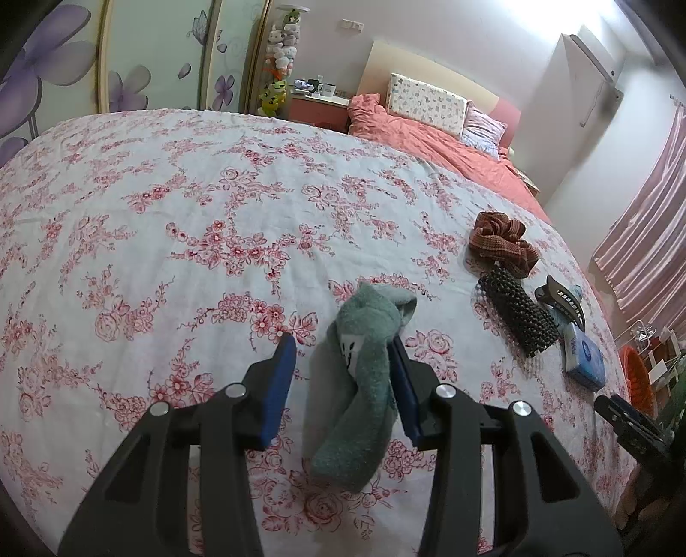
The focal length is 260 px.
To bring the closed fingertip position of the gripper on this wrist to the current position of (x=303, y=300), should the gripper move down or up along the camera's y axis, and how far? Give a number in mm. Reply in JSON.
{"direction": "up", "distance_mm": 23}

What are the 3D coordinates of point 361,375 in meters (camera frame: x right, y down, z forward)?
(0.008, 0.039, 0.103)

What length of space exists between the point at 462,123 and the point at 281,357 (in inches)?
88.35

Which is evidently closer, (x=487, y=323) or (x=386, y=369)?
(x=386, y=369)

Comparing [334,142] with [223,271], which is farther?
[334,142]

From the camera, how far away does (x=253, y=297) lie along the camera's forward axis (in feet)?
0.454

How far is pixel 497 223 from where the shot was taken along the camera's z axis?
22.7 centimetres

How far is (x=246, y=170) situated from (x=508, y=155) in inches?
101.73

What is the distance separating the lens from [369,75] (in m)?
1.554

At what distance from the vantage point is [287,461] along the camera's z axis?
0.091 metres

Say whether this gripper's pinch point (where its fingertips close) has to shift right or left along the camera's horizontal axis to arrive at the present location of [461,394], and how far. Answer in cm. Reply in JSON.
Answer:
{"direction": "right", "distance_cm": 3.9}

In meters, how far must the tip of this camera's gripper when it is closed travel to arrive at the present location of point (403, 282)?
0.071

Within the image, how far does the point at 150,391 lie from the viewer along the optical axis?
3.50 inches

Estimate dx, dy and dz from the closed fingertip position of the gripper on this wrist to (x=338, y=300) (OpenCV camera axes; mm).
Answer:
(-2, -22, 23)

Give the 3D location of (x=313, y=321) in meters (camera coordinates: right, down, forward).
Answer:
(-0.015, 0.022, 0.140)

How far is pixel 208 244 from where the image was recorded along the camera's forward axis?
0.151 metres

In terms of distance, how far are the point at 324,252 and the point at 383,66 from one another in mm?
2089

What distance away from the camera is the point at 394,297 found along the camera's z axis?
0.136 metres

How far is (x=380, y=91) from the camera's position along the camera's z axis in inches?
64.41

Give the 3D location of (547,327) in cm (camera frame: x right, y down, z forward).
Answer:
(16.9, 4.0, 16.6)

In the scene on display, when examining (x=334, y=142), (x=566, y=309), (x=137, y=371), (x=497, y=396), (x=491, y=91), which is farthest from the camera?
(x=491, y=91)

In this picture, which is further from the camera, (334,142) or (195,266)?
(334,142)

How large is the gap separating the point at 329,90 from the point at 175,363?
211.1 centimetres

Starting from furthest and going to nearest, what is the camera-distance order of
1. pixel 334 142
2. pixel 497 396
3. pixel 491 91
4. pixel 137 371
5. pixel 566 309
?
pixel 491 91 > pixel 334 142 > pixel 566 309 > pixel 497 396 > pixel 137 371

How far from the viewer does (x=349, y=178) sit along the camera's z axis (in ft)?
0.825

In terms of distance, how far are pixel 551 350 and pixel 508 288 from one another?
83mm

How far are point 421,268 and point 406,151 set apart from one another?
114.6 centimetres
